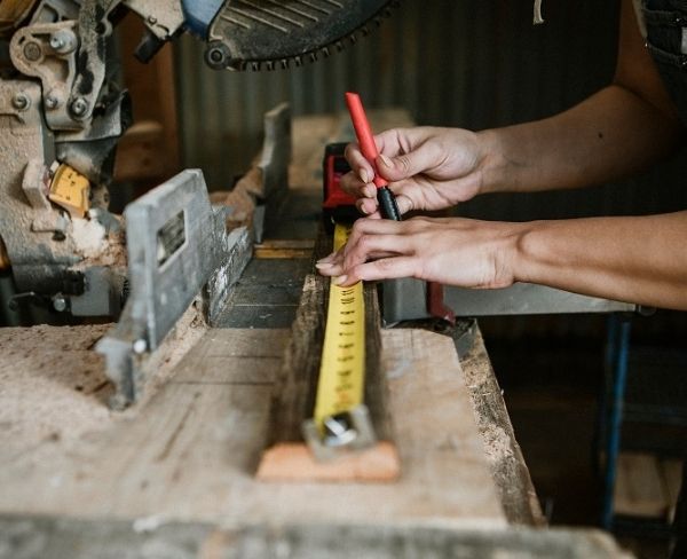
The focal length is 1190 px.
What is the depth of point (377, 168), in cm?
107.3
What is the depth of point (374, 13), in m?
1.006
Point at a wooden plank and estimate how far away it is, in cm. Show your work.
Pixel: (306, 387)
Endpoints: (324, 479), (326, 234)
Size in pixels = √((326 − 324)² + (479 − 234)²) = 245 px
Real size ≈ 15.1 cm
Depth = focal length × real size ÷ size in pixels = 1190 × 15.1 ÷ 245 = 73.3 cm
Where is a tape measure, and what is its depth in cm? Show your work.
Pixel: (340, 372)
Endpoints: (331, 457), (347, 226)
Size in pixels = √((347 − 331)² + (457 − 226)²) = 232 px
Real size ≈ 14.7 cm
Depth = focal length × real size ÷ size in pixels = 1190 × 14.7 ÷ 232 = 75.4 cm
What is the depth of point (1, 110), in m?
1.047
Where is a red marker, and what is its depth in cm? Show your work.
Pixel: (371, 156)
Endpoints: (349, 92), (394, 220)
Size in pixels = √((394 − 349)² + (220 − 92)²) = 136 px
Real size ≈ 12.1 cm
Depth = focal length × real size ÷ size in pixels = 1190 × 12.1 ÷ 136 = 105.9 cm
